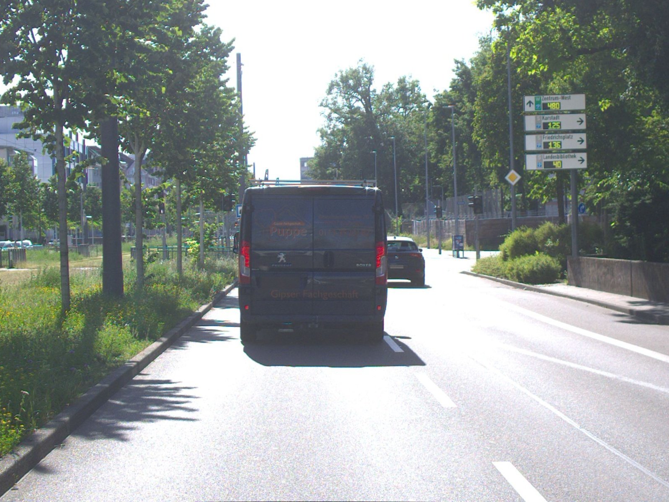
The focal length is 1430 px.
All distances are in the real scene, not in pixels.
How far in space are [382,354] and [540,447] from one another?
7939 millimetres

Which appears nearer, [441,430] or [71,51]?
[441,430]

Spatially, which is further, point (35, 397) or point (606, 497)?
point (35, 397)

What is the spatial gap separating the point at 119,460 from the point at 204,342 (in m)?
10.4

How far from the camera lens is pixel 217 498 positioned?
27.5ft

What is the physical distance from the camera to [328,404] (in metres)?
12.7

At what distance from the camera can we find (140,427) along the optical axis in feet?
36.7

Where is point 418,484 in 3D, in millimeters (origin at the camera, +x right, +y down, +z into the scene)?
(521, 1434, 8890)

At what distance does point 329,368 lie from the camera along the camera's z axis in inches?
637

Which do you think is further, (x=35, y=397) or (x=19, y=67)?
(x=19, y=67)

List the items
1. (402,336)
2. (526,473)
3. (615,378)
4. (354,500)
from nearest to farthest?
(354,500), (526,473), (615,378), (402,336)

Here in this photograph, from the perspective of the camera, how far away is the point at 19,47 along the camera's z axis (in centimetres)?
1892

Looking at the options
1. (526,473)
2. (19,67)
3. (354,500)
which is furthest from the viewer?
(19,67)

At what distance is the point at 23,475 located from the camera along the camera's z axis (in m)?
8.47

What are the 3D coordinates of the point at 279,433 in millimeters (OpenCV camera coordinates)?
(-421, 1375, 10876)

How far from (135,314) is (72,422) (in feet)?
28.6

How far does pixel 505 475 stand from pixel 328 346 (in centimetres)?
1026

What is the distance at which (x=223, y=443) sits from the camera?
10.4m

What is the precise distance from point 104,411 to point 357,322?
7254mm

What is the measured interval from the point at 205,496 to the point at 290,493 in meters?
0.51

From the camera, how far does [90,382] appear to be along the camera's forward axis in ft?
43.1

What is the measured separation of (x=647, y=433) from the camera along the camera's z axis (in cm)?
1102

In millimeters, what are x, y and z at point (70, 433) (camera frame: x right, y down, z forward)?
(-1885, 1291, 10180)
